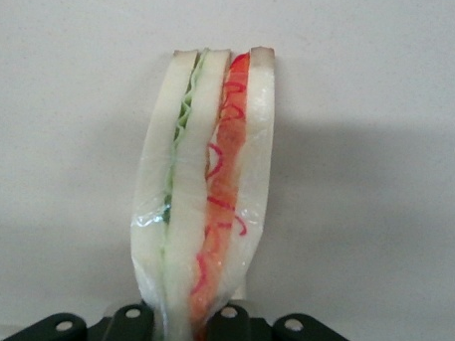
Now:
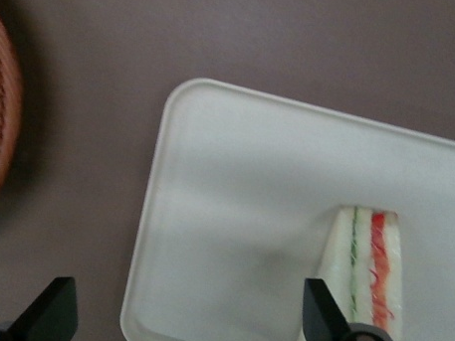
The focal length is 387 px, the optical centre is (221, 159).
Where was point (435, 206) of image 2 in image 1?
[334, 25]
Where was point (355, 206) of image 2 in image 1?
[199, 51]
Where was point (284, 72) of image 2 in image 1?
out of view
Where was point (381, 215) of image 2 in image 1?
[245, 56]
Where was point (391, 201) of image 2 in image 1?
[259, 30]
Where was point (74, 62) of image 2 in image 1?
out of view
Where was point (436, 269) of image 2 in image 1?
[355, 138]
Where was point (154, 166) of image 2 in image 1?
out of view
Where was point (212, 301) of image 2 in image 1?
[17, 258]
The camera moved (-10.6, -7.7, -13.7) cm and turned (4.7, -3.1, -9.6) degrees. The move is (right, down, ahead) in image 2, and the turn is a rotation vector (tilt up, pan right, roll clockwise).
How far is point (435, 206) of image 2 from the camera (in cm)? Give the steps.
Match in image 1: (334, 25)
Lens distortion: small
With the camera's turn undone = (334, 25) rotated by (-4.7, 3.1, 9.6) degrees = (372, 80)
Shift in y = 80 − 206 = -126 px
Pixels from centre = 80 − 159 = -79 px
Depth = (focal length × move down − pixels from centre × move ahead) / shift = (387 × (-7.7) − (-79) × (-13.7)) / (-126) = (-2979.9 − 1082.3) / (-126) = -4062.2 / (-126) = 32.2 cm
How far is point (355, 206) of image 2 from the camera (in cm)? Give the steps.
Match in image 1: (199, 51)
Lens distortion: small
With the camera's turn undone = (199, 51) rotated by (-4.7, 3.1, 9.6) degrees = (235, 84)
Shift in y = 84 − 206 = -122 px
Pixels from centre = 84 − 159 = -75 px
Depth = (focal length × move down − pixels from centre × move ahead) / shift = (387 × (-7.7) − (-75) × (-13.7)) / (-122) = (-2979.9 − 1027.5) / (-122) = -4007.4 / (-122) = 32.8 cm
